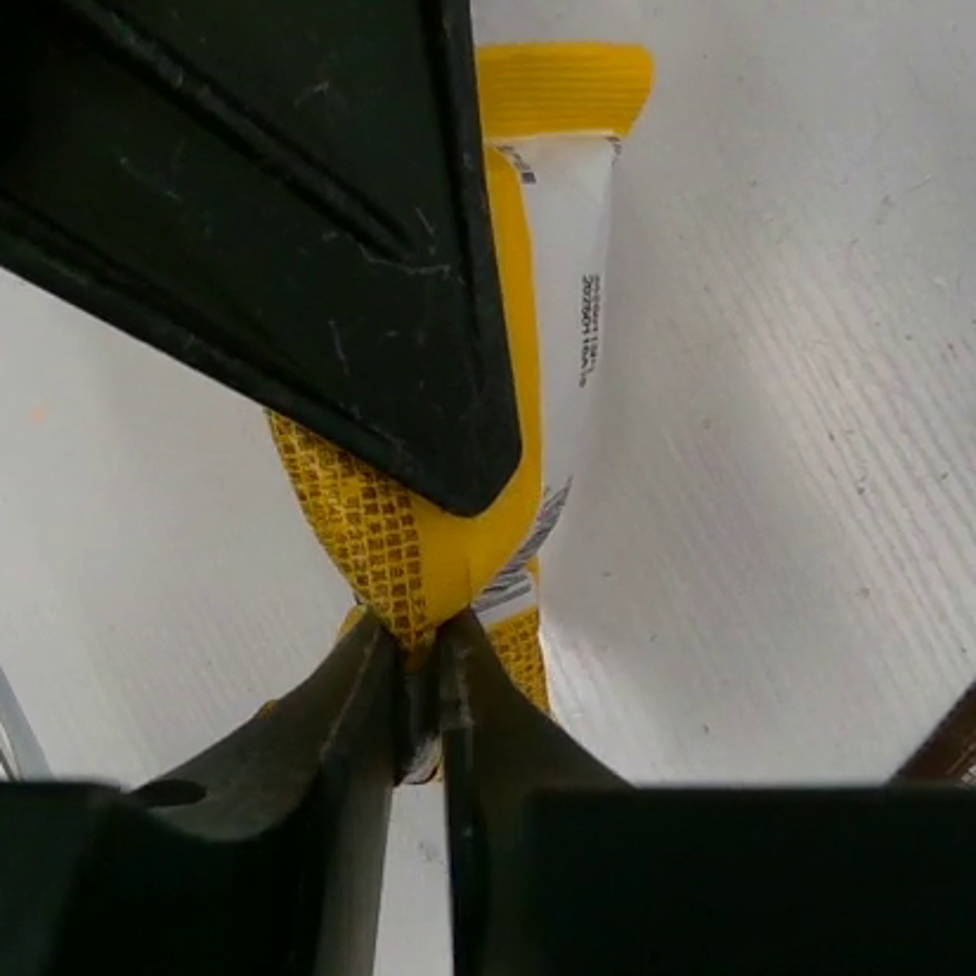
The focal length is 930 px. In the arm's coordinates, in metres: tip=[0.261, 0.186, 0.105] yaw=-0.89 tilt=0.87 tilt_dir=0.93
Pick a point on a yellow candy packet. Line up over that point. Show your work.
Yellow candy packet: at (395, 539)
Spot straight below the gripper: (422, 627)
Error right in the picture ≈ 0.003 m
Error up in the picture ≈ 0.016 m
Picture right, in the arm's axes = (cos(yaw), sin(yaw)) = (cos(-0.89), sin(-0.89)) = (0.629, -0.777)
Picture up, in the arm's axes = (-sin(yaw), cos(yaw)) = (0.777, 0.629)
Move = error right * picture right + error up * picture up = 0.003 * (0.629, -0.777) + 0.016 * (0.777, 0.629) = (0.014, 0.008) m
Target = tip + move = (0.261, 0.186) + (0.014, 0.008) = (0.275, 0.194) m
Length of the move = sqrt(0.014^2 + 0.008^2) = 0.016 m
Lined up before moving (within 0.02 m)? 0.016 < 0.02, so yes
